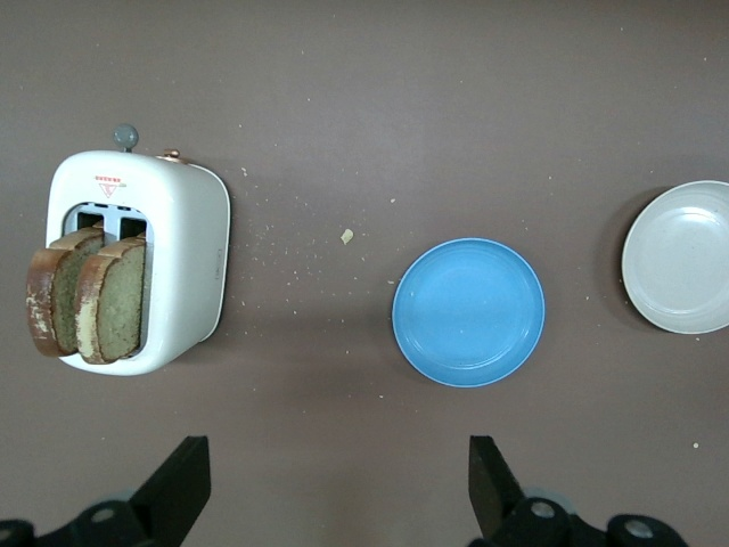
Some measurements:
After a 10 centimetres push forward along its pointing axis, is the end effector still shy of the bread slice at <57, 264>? yes
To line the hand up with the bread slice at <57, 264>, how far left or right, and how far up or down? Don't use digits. twenty-five centimetres left, six centimetres up
